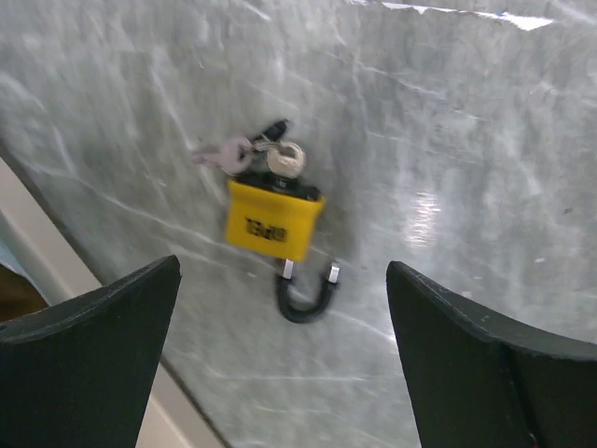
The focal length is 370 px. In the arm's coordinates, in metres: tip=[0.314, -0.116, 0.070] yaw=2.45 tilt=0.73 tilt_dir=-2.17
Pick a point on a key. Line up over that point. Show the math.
Key: at (284, 159)
Going straight down, the gripper lands at: (292, 249)
Offset right in the image ≈ -0.006 m
Offset up in the image ≈ 0.046 m
Image right, in the arm's axes = (cos(yaw), sin(yaw)) = (cos(2.45), sin(2.45)) = (-0.770, 0.638)
Image up, in the arm's axes = (-sin(yaw), cos(yaw)) = (-0.638, -0.770)
Move = offset right · image right + offset up · image up = -0.006 · (-0.770, 0.638) + 0.046 · (-0.638, -0.770) = (-0.025, -0.039) m
New position = tip + move = (0.314, -0.116) + (-0.025, -0.039) = (0.289, -0.155) m
Length of the move = √((-0.025)² + (-0.039)²) = 0.046 m
Lined up to begin with (within 0.02 m)? 0.046 ≥ 0.02, so no
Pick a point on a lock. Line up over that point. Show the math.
Lock: at (274, 224)
Going straight down, the gripper lands at: (292, 249)
Offset right in the image ≈ -0.009 m
Offset up in the image ≈ 0.014 m
Image right, in the arm's axes = (cos(yaw), sin(yaw)) = (cos(2.45), sin(2.45)) = (-0.770, 0.638)
Image up, in the arm's axes = (-sin(yaw), cos(yaw)) = (-0.638, -0.770)
Move = offset right · image right + offset up · image up = -0.009 · (-0.770, 0.638) + 0.014 · (-0.638, -0.770) = (-0.002, -0.017) m
New position = tip + move = (0.314, -0.116) + (-0.002, -0.017) = (0.312, -0.133) m
Length of the move = √((-0.002)² + (-0.017)²) = 0.017 m
Lined up to begin with (within 0.02 m)? 0.017 < 0.02, so yes
